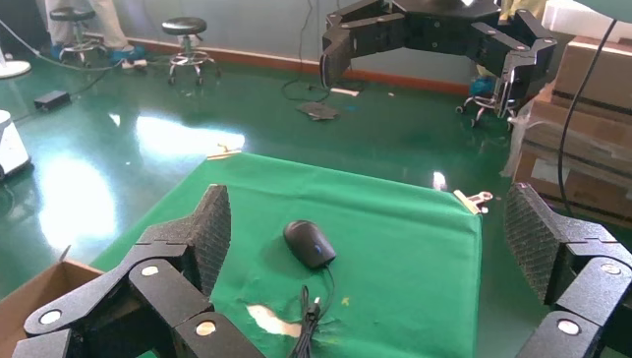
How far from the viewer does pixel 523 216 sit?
13.6 centimetres

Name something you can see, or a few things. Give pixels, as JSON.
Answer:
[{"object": "black mouse", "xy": [311, 243]}]

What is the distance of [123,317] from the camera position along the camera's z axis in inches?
3.93

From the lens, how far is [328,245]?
0.74m

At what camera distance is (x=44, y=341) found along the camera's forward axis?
8.6 centimetres

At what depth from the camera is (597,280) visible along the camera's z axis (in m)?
0.10

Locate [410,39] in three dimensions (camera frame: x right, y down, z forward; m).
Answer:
(0.074, -0.108, 0.328)

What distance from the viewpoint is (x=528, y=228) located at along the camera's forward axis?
0.13m

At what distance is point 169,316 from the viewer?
3.61 inches

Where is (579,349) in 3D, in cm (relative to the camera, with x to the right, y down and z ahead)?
(4.8, 3.1, 7.5)

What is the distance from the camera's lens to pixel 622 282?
0.10 meters
